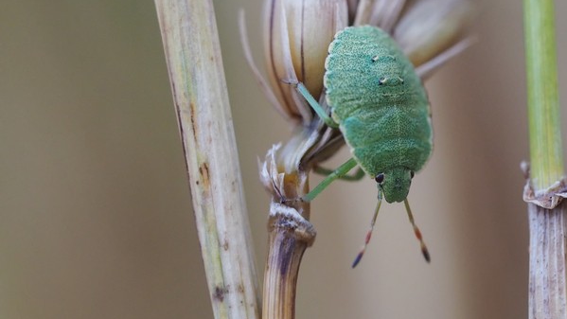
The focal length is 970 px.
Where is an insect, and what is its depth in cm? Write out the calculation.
Location: (375, 116)
Endpoints: (358, 27), (426, 260)
Apparent size = √((426 − 358)² + (260 − 27)²) = 243 px
True size ≈ 1.3 cm
Depth = focal length × true size ÷ apparent size = 970 × 1.3 ÷ 243 = 5.2 cm
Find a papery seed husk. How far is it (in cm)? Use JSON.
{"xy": [434, 22], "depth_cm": 5.6}
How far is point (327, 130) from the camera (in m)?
0.050
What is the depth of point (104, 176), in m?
0.075
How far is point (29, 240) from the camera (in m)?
0.069
